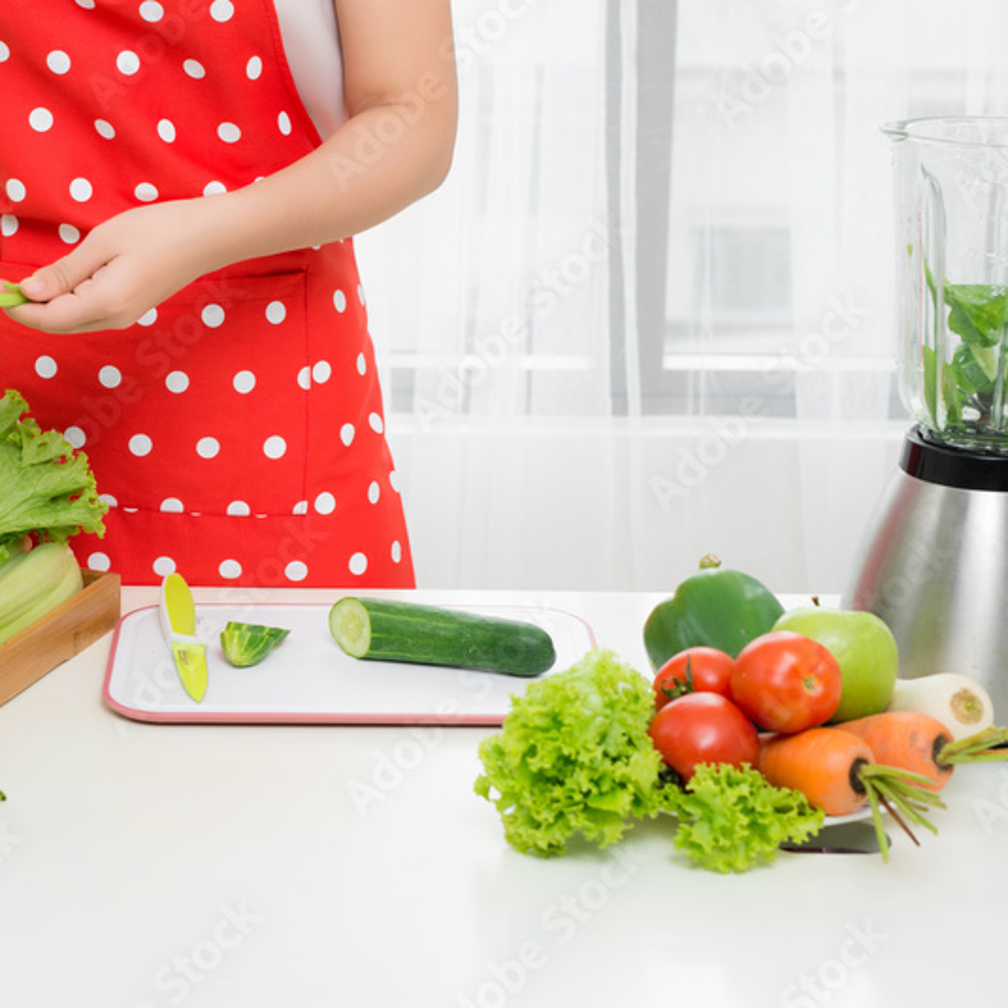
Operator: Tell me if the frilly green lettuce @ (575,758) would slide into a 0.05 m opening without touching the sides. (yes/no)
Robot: No
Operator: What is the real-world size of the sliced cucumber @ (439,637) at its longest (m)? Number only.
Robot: 0.15
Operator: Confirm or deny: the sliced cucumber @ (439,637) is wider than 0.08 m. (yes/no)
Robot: No
